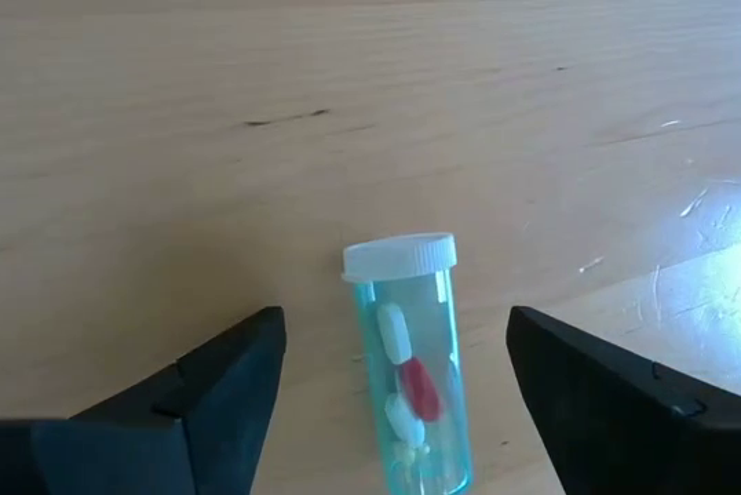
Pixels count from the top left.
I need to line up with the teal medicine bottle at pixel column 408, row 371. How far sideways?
Should be 0.4 centimeters right.
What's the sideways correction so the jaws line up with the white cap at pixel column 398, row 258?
0.1 centimeters right.
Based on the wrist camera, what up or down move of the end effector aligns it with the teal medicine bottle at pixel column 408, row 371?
I'd say 1.1 centimeters down.
